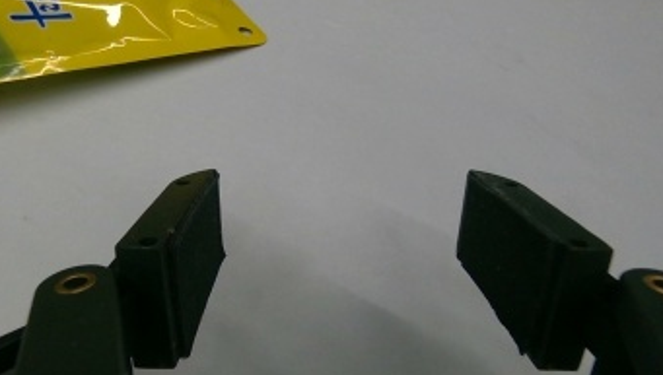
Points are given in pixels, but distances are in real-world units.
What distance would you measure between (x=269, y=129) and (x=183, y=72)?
0.149 feet

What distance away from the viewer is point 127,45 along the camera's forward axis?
157 millimetres

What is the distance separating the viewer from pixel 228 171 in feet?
0.455

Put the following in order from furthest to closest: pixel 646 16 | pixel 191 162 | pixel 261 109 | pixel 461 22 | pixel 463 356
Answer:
pixel 646 16
pixel 461 22
pixel 261 109
pixel 191 162
pixel 463 356

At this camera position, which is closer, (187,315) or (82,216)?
(187,315)

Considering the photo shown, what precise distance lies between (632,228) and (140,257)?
163 millimetres

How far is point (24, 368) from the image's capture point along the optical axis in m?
0.046

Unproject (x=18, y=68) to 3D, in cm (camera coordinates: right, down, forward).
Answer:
(-10.6, -4.0, 13.5)

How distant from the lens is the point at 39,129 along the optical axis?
136 mm

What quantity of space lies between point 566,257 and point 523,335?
1.8 centimetres

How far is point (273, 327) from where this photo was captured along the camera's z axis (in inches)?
4.30

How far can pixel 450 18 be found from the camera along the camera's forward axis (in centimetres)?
23.0

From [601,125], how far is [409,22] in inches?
3.99

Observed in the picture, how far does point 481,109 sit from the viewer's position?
0.183m

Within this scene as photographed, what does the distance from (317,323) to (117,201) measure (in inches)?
2.76

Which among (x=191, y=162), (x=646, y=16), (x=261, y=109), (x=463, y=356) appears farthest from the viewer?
(x=646, y=16)

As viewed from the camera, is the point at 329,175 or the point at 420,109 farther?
the point at 420,109

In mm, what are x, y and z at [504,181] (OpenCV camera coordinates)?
(36, -1, 91)

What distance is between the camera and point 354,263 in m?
0.126

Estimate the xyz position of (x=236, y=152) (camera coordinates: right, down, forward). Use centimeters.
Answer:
(-3.3, -1.2, 14.5)

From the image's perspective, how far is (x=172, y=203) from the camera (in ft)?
0.255

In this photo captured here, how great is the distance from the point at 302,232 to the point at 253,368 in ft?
0.137

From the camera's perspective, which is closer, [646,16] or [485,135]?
[485,135]
